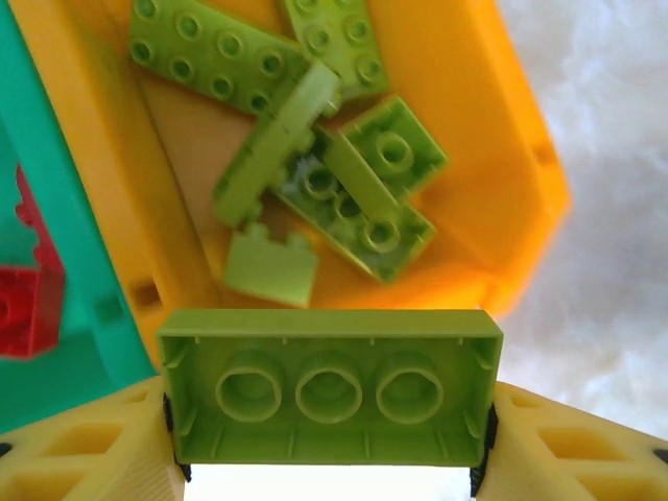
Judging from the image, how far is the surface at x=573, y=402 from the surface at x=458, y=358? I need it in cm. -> 16.6
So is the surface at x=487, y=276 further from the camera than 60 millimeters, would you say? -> Yes
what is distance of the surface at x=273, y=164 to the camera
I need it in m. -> 0.142
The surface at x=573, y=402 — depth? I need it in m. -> 0.204
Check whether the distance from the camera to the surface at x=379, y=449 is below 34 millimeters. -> No
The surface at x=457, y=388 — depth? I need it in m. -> 0.083
